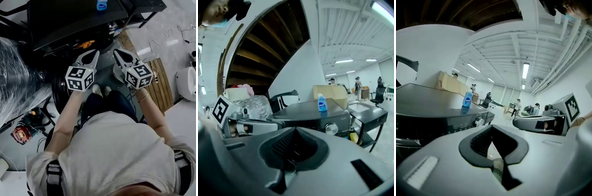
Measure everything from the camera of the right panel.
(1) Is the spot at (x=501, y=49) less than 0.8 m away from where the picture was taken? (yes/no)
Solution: no
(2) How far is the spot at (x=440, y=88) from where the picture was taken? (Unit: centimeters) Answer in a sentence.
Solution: The spot at (x=440, y=88) lies at roughly 55.8 cm from the camera.
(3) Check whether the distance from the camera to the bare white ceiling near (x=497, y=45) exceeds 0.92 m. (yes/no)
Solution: yes
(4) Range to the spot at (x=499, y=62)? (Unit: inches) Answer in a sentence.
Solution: In camera coordinates, the spot at (x=499, y=62) has a depth of 103.3 in.
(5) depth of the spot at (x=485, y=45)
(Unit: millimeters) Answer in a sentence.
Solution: The spot at (x=485, y=45) lies at roughly 1664 mm from the camera.
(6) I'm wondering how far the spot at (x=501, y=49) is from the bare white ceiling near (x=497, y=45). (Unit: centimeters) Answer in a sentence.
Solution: From the bare white ceiling near (x=497, y=45) to the spot at (x=501, y=49) it is 20.3 cm.
